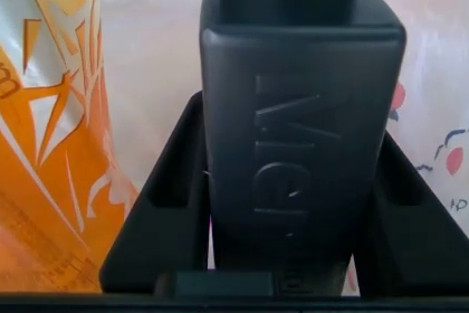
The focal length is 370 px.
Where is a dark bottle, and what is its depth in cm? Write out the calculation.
Location: (302, 32)
Endpoints: (203, 84), (394, 84)
Apparent span = 394 − 203 = 191 px
Physical span ≈ 3.3 cm
Depth = focal length × physical span / apparent span = 370 × 3.3 / 191 = 6.4 cm
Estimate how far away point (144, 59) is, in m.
0.236
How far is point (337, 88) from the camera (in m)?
0.063
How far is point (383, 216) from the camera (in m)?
0.077
